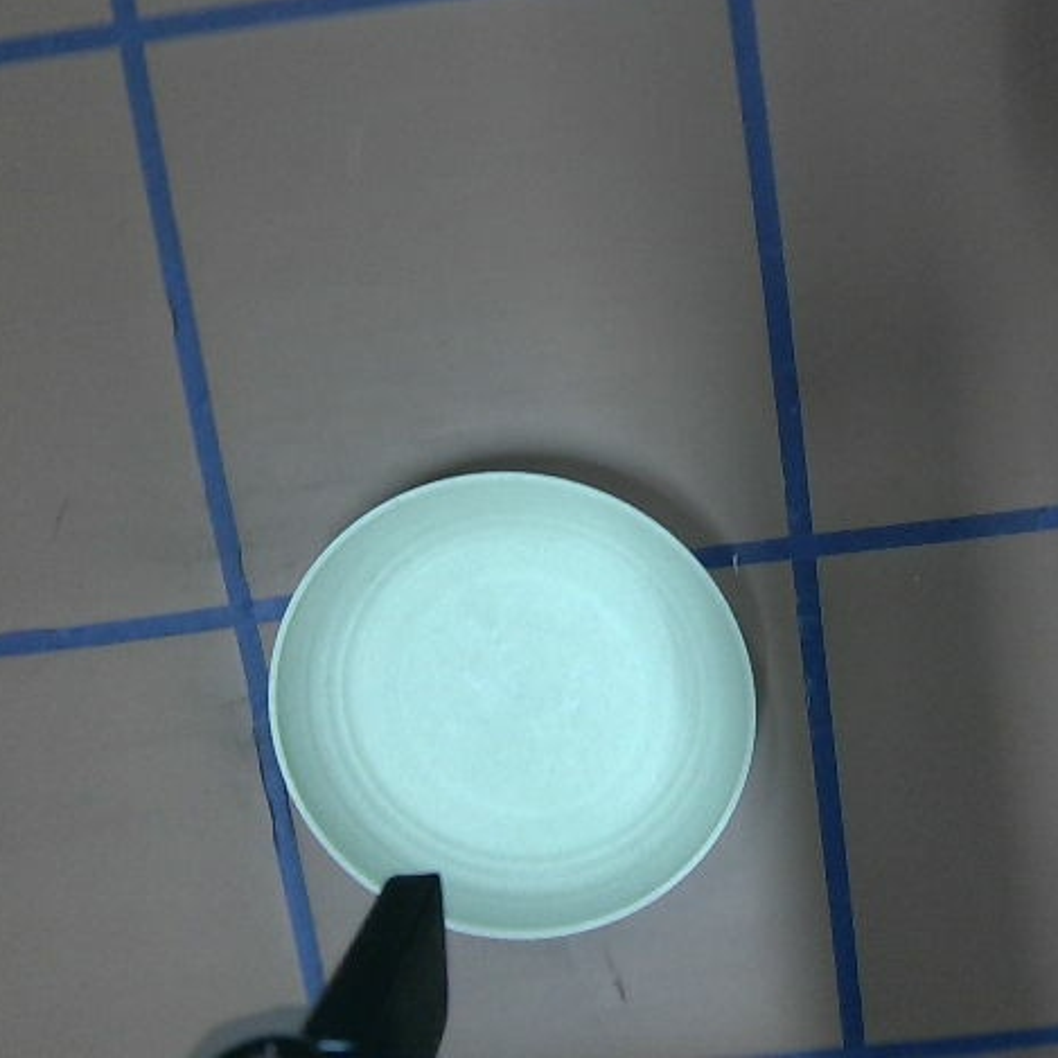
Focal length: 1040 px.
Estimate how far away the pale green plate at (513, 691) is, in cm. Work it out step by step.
Actual span ~ 19.9 cm
Edge pixels: (295, 599), (733, 807)
Apparent span = sqrt((733 - 295)**2 + (807 - 599)**2) = 485 px
Distance from the camera = focal length * actual span / apparent span = 1040 * 19.9 / 485 = 42.7 cm
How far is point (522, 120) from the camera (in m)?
0.416
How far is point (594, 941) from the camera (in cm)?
47.2
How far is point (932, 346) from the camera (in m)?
0.427
